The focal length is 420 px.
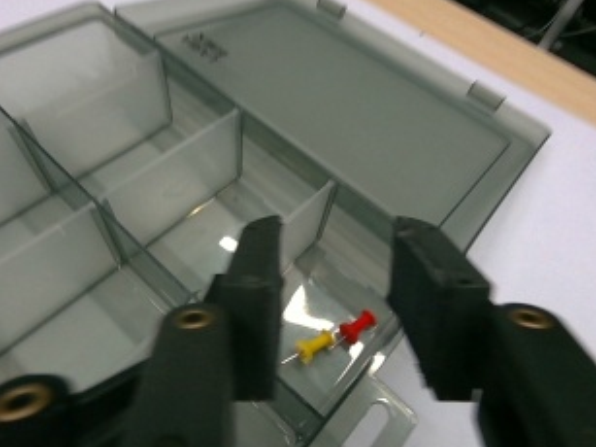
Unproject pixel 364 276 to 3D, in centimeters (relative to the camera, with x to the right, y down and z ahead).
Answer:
(2.8, 2.2, 17.6)

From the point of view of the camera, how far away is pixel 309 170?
6.16 inches

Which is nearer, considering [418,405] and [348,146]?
[418,405]

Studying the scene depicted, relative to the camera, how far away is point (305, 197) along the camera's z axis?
7.66 inches

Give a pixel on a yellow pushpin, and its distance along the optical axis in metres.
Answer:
[313, 346], 0.153 metres

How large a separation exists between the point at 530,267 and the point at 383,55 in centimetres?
15.2

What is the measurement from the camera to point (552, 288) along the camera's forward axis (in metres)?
0.185

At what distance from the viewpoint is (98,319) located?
155 millimetres

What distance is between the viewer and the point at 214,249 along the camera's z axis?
176 millimetres

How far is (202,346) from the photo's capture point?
6.2cm

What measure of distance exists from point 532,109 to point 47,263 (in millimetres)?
263

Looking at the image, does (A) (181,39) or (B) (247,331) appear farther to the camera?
(A) (181,39)

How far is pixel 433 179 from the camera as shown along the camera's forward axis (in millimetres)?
209

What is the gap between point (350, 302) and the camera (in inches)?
6.67

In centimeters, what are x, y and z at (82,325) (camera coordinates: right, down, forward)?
(-7.8, 3.7, 15.3)

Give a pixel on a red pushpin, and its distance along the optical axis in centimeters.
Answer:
(358,323), 16.0 centimeters

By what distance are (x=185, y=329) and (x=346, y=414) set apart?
0.063 meters

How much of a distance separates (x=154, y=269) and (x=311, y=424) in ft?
0.215

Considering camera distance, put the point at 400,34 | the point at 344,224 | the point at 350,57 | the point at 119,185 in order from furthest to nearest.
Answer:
the point at 400,34 > the point at 350,57 > the point at 344,224 > the point at 119,185
